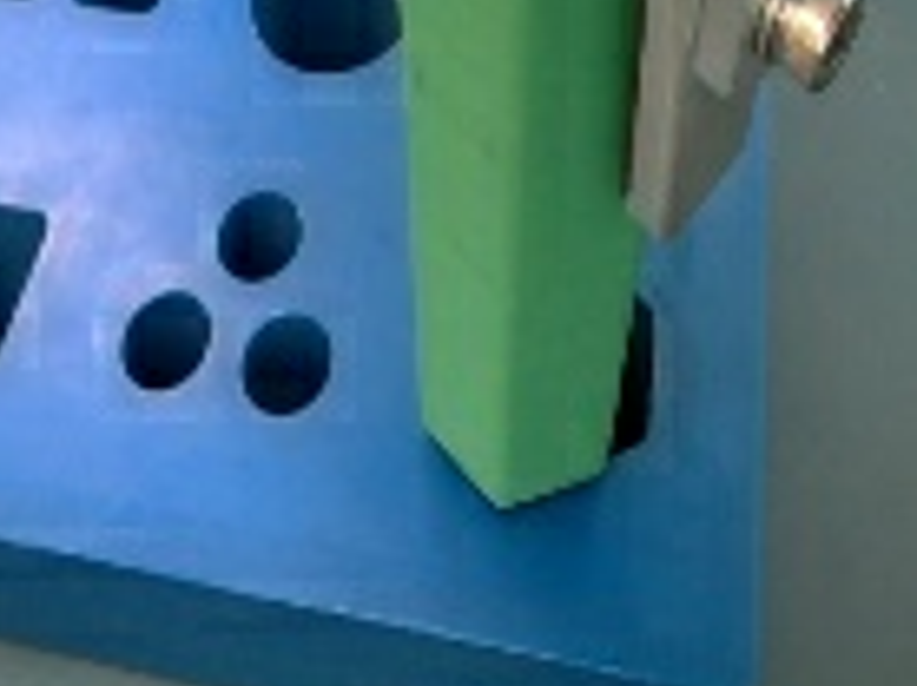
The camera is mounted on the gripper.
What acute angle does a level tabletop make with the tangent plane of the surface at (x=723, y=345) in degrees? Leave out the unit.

2

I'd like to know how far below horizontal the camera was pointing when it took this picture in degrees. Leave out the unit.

58

